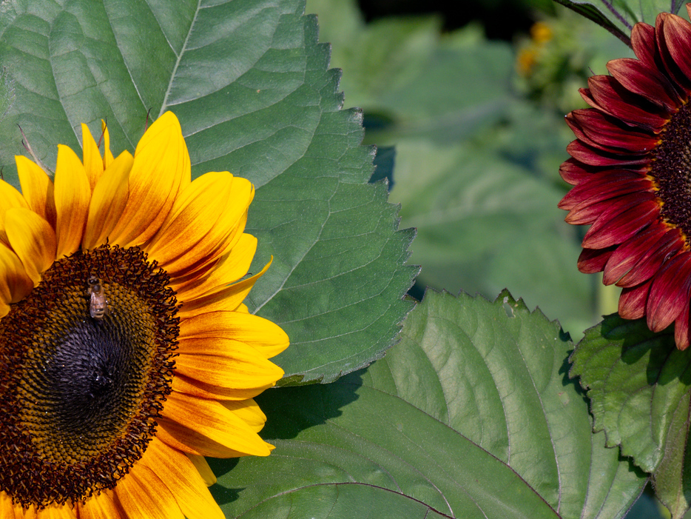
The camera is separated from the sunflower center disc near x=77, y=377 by 429mm.
